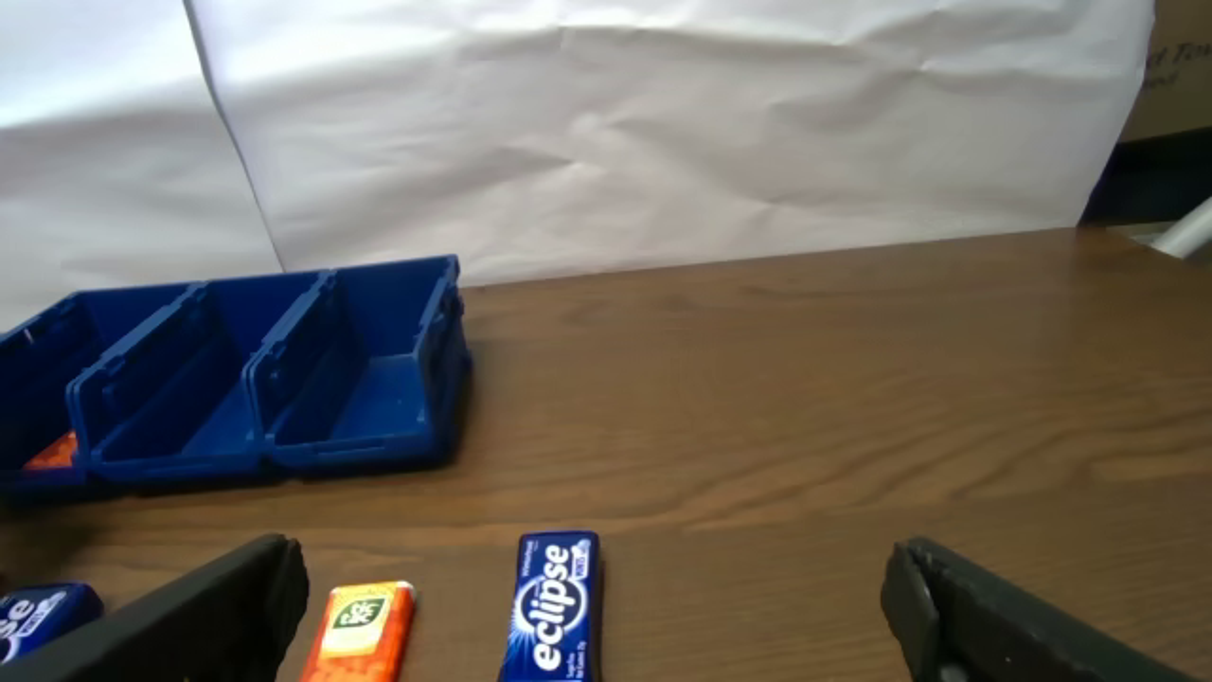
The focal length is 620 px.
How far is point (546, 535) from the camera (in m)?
0.297
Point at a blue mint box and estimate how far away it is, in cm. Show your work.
Position in the image: (557, 593)
Opposite edges: (512, 605), (601, 607)
Span in the image = √((601 - 512)² + (607 - 605)²) = 89 px
Actual span ≈ 3.8 cm
Distance = focal length × actual span / span in the image = 620 × 3.8 / 89 = 26.5 cm
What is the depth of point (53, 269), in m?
0.592
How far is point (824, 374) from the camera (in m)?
0.443
